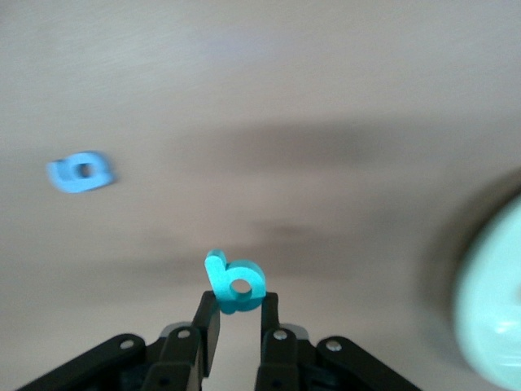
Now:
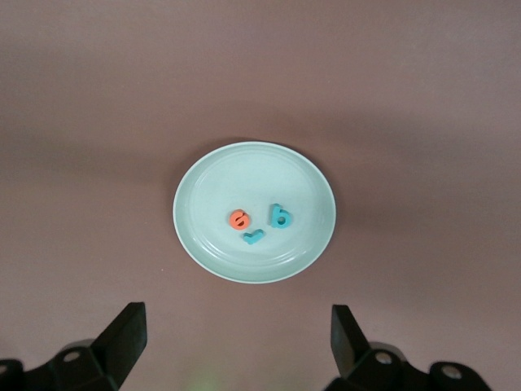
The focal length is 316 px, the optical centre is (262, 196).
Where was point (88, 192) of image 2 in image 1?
[295, 306]
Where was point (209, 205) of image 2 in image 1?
[495, 279]
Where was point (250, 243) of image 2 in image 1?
out of view
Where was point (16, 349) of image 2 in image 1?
out of view
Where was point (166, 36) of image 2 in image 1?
[435, 20]
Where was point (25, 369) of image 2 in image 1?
on the gripper
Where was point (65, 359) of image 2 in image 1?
on the gripper
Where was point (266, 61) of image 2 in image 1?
out of view
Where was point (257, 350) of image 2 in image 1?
out of view
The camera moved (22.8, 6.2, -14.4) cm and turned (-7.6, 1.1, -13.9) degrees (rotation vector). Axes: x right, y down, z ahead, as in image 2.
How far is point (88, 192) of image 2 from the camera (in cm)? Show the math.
Same point in image 1: (295, 306)
Lens distortion: small
With the camera's turn undone = (295, 306) rotated by (7.6, -1.1, 13.9) degrees = (266, 265)
Disparity in x = 266 − 88 = 178 px
Pixels from centre = 266 − 262 = 4 px
Depth = (focal length × move right − pixels from centre × move ahead) / disparity = (316 × 22.8 − 4 × (-14.4)) / 178 = (7204.8 − (-57.6)) / 178 = 7262.4 / 178 = 40.8 cm
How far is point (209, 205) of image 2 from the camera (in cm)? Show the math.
Same point in image 1: (495, 279)
Lens distortion: small
With the camera's turn undone = (495, 279) rotated by (7.6, -1.1, 13.9) degrees = (457, 285)
Disparity in x = 457 − 209 = 248 px
Pixels from centre = 457 − 262 = 195 px
Depth = (focal length × move right − pixels from centre × move ahead) / disparity = (316 × 22.8 − 195 × (-14.4)) / 248 = (7204.8 − (-2808)) / 248 = 10012.8 / 248 = 40.4 cm
